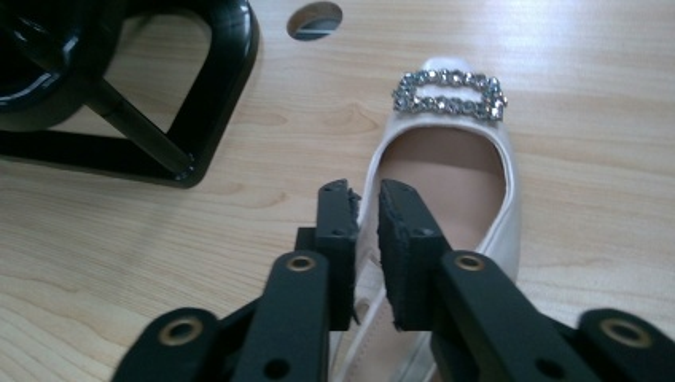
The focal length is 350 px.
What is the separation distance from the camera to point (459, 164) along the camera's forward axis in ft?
0.645

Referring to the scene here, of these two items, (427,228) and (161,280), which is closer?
(427,228)

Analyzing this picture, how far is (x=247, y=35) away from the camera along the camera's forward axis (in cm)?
28.9

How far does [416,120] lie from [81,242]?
244 millimetres

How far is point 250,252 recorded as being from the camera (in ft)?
0.699

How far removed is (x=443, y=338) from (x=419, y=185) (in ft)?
0.444

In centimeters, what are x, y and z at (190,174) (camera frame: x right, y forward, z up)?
(-10.1, 23.8, 1.1)

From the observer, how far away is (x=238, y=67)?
274mm

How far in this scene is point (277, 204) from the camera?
224 mm

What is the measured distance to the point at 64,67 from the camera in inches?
6.09

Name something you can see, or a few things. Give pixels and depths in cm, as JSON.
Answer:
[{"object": "rhinestone buckle", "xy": [451, 107], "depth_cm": 17.5}]

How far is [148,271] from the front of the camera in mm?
223

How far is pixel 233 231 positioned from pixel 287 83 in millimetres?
123

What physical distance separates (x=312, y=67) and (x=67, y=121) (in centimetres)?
23.0

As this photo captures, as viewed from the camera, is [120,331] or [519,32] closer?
[120,331]

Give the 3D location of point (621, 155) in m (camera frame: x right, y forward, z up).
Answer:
(0.157, 0.190, 0.020)

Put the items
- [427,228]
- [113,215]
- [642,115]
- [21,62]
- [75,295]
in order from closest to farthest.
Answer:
[427,228] < [21,62] < [642,115] < [75,295] < [113,215]

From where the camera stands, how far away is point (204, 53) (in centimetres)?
30.9
